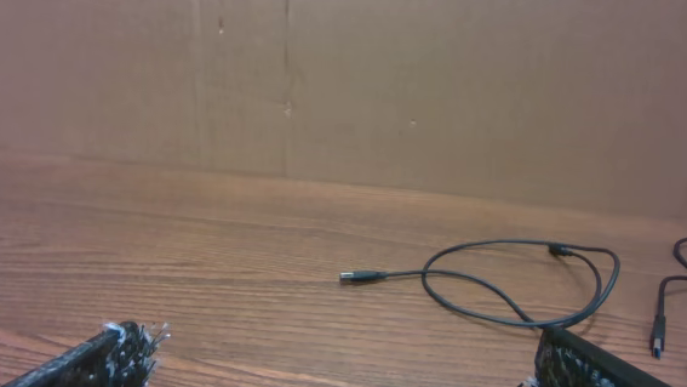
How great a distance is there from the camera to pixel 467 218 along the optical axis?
0.552m

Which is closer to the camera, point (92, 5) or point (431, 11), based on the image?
point (431, 11)

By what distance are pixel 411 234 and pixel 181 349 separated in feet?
0.970

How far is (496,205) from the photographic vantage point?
0.594m

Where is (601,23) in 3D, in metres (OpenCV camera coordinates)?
(0.335, -0.220, 0.505)

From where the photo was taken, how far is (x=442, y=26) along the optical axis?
0.534 meters

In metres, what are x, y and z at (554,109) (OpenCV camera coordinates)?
(0.300, -0.119, 0.555)

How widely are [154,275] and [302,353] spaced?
0.607ft

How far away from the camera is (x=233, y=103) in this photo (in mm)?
615

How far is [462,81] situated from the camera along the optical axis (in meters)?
0.558

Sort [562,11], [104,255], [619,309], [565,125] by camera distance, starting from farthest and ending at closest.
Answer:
[565,125], [562,11], [104,255], [619,309]

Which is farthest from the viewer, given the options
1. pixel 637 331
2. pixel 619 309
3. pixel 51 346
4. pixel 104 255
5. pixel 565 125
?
pixel 565 125

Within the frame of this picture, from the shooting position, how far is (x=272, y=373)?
301 millimetres

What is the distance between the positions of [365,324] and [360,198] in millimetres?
262

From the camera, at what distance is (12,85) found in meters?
0.655

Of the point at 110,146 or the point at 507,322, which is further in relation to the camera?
the point at 110,146

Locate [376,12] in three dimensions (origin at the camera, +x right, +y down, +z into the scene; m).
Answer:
(0.045, -0.247, 0.539)

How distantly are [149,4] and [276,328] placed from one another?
50.9 centimetres

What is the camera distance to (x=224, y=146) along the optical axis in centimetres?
64.5

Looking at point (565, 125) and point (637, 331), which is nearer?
point (637, 331)

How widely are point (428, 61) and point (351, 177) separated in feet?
0.685

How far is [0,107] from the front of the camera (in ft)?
2.213

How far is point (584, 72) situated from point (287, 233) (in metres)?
0.453
